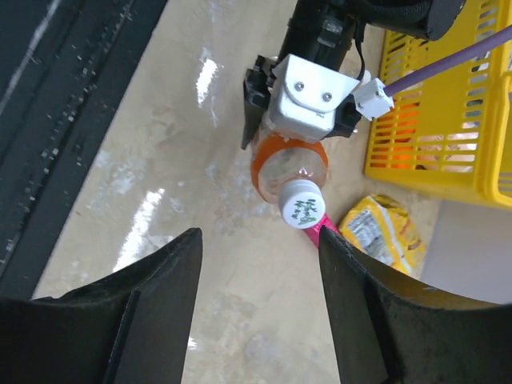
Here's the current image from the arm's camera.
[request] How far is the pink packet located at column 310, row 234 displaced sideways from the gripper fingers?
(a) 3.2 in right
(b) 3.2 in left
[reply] a
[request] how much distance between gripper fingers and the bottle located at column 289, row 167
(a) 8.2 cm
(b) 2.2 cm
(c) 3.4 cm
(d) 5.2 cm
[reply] a
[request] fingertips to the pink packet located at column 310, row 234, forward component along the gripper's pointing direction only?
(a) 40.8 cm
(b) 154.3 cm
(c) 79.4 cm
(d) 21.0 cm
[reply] d
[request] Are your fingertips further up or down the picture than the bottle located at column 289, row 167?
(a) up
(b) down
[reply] b
